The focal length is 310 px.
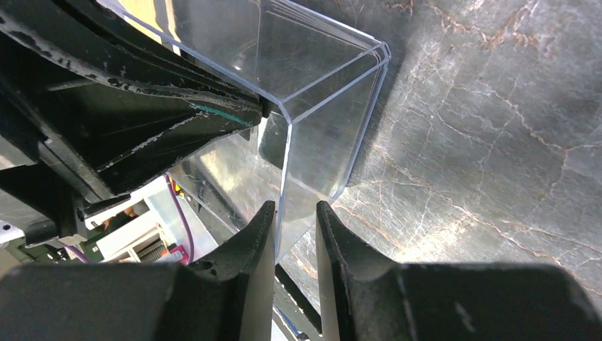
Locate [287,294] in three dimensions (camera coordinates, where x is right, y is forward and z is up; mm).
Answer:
(-14, 344, -138)

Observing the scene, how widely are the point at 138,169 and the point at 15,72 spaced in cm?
6.3

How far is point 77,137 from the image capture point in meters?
0.107

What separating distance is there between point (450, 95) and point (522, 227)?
56 millimetres

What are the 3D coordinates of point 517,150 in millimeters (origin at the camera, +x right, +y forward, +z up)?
(73, 102, 7)

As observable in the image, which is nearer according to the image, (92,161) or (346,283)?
(346,283)

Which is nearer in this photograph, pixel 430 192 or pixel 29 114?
pixel 29 114

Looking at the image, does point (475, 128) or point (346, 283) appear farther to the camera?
point (475, 128)

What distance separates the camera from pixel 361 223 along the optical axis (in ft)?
0.602

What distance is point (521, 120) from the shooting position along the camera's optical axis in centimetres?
9.7

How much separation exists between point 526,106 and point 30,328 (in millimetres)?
121

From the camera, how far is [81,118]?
11.2cm

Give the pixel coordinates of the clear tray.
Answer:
(319, 106)

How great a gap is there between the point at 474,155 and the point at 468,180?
12mm

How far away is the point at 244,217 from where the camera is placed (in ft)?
1.102

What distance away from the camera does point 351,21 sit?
0.126m

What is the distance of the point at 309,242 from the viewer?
24.6 cm

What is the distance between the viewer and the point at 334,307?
0.286 feet
